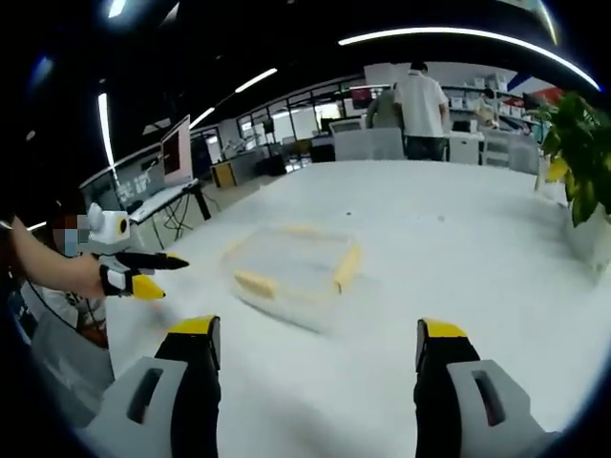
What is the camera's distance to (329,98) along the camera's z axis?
15.123 ft

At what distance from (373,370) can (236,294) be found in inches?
9.24

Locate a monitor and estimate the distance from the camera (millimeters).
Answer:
(176, 149), 614 millimeters

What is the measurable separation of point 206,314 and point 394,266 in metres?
0.300

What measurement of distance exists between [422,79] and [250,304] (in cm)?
254.9

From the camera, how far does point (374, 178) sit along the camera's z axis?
67.2 cm

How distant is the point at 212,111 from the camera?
15.812 feet

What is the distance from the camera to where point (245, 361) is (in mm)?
193

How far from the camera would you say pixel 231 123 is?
17.913 feet

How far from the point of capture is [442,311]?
0.194 m

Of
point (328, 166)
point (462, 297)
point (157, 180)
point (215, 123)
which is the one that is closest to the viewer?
point (462, 297)

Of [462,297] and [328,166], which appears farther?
[328,166]

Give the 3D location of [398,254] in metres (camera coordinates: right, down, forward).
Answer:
(0.139, 0.037, 0.308)

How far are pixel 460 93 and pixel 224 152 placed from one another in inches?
265.95

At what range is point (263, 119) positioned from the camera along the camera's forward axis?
17.018 feet

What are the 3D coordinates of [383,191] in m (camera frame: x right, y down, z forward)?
(0.204, -0.118, 0.557)

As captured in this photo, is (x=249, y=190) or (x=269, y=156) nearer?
(x=249, y=190)

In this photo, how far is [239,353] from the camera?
20.2 cm

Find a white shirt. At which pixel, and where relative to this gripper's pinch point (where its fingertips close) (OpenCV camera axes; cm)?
(422, 110), offset (120.0, -140.5, 158.3)
